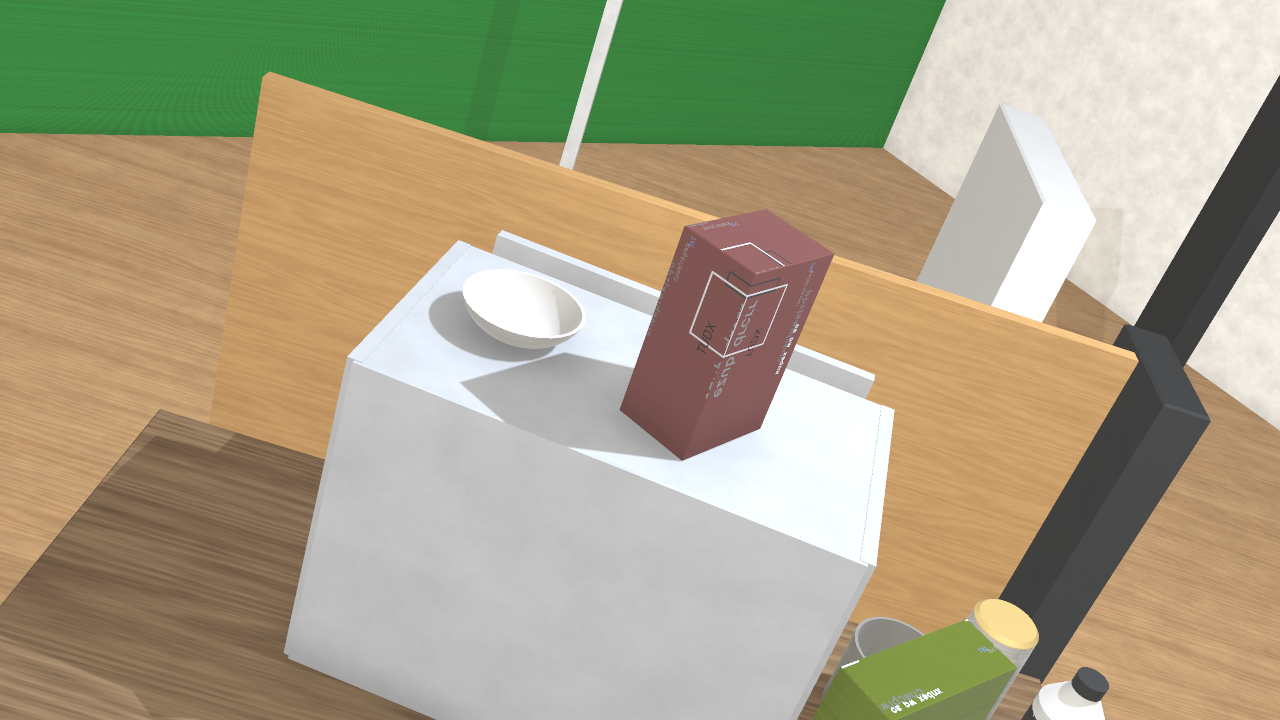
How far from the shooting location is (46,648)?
1026 mm

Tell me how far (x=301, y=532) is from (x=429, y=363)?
1.134ft

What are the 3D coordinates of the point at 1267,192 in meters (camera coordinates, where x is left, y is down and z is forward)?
(-1.271, -0.339, 2.602)

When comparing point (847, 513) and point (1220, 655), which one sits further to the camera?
point (1220, 655)

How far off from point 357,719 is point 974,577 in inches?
32.19

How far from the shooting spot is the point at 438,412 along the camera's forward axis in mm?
939

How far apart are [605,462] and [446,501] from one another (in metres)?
0.136

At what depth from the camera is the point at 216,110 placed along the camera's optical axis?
329.8 cm

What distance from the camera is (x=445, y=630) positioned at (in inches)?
40.74

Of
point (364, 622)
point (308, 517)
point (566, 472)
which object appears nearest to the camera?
point (566, 472)

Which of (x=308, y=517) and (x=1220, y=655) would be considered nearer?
(x=308, y=517)

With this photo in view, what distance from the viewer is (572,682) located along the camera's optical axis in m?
1.028

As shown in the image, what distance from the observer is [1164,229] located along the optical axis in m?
4.015

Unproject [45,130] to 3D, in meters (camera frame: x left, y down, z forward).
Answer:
(1.428, -0.551, 3.085)

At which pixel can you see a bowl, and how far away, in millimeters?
(522,308), 1064 millimeters

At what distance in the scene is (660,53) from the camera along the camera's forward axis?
400.7 centimetres

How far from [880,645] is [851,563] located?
0.373 m

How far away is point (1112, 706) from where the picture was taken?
2.466 m
